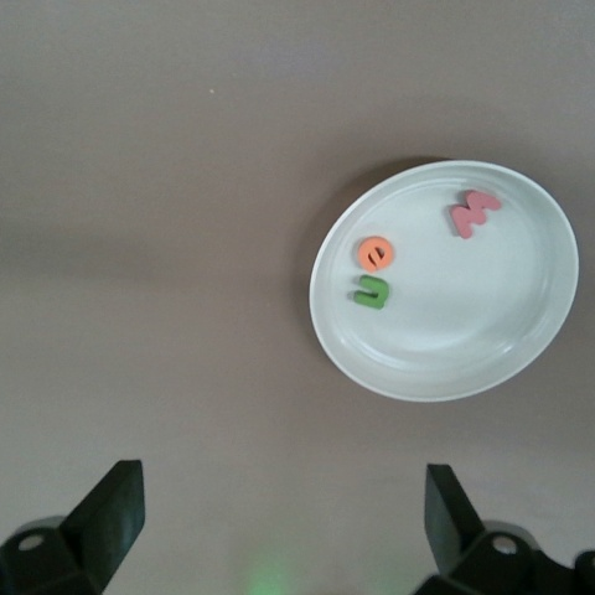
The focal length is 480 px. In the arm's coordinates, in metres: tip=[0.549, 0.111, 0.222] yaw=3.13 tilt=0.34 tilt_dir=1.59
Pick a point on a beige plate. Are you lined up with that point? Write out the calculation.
Beige plate: at (484, 316)
Spot straight below the gripper: (299, 249)
Gap right in the picture ~ 0.148 m
Gap up in the picture ~ -0.058 m
Picture right, in the arm's axes = (cos(yaw), sin(yaw)) = (cos(3.13), sin(3.13)) = (-1.000, 0.012)
Picture up, in the arm's axes = (-sin(yaw), cos(yaw)) = (-0.012, -1.000)
Move = gap right * picture right + gap up * picture up = 0.148 * (-1.000, 0.012) + (-0.058) * (-0.012, -1.000) = (-0.147, 0.060) m
Goal = tip + move = (0.549, 0.111) + (-0.147, 0.060) = (0.402, 0.171) m
Length of the move = sqrt((-0.147)**2 + 0.060**2) = 0.159 m
Lined up (within 0.02 m)? 0.159 >= 0.02, so no
